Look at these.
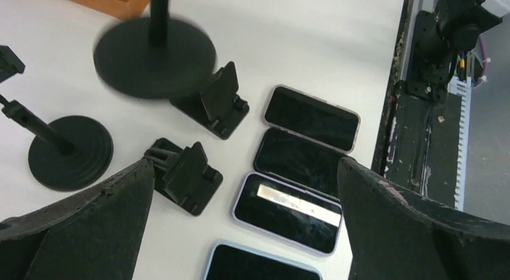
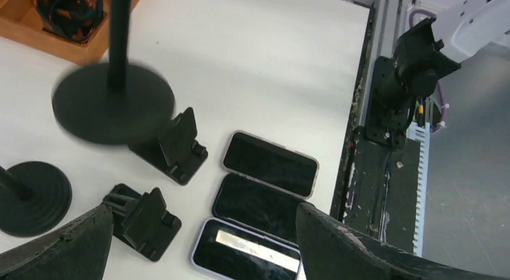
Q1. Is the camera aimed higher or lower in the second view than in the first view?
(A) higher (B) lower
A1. A

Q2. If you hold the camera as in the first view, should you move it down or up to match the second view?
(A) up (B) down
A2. A

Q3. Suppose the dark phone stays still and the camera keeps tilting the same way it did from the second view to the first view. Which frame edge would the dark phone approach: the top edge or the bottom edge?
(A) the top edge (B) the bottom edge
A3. A

